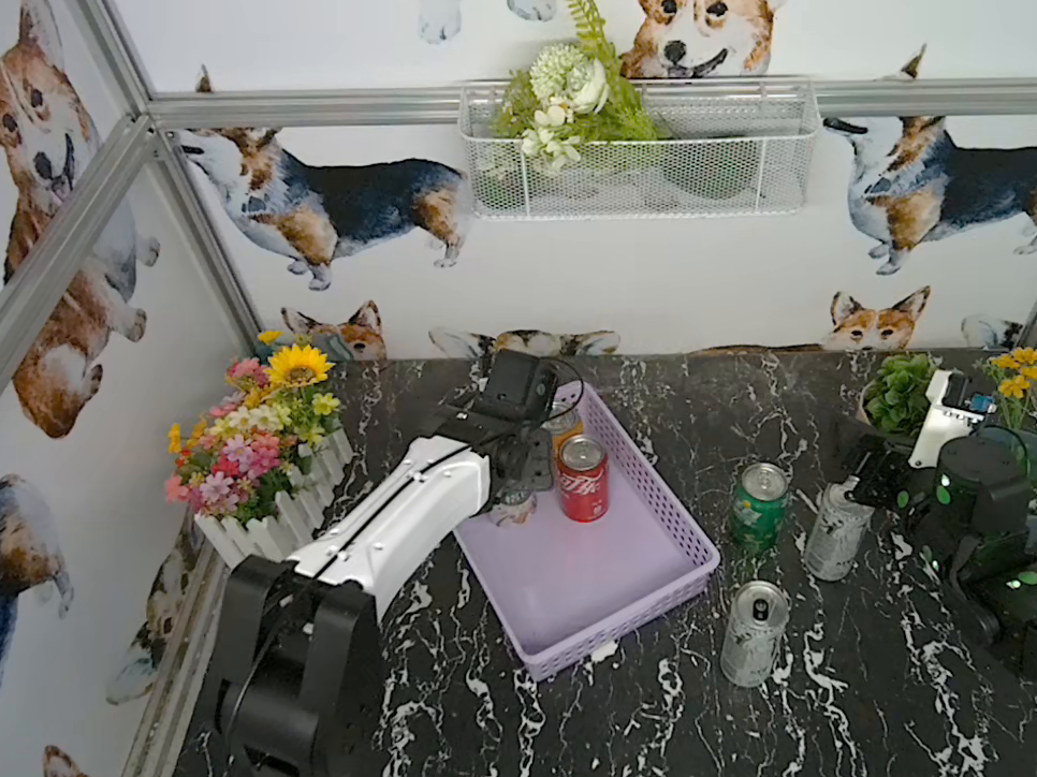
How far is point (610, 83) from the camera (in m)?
0.788
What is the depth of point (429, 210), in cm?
107.3
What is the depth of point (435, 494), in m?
0.593
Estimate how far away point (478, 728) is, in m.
0.882
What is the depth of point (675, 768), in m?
0.855
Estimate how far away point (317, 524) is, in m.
1.043
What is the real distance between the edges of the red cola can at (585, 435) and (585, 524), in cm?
12.4
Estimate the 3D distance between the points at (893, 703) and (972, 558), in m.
0.350
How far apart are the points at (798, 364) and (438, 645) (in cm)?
67.3
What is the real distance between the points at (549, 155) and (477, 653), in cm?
56.5
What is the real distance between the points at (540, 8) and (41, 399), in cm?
64.9
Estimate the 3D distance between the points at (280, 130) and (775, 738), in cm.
91.7
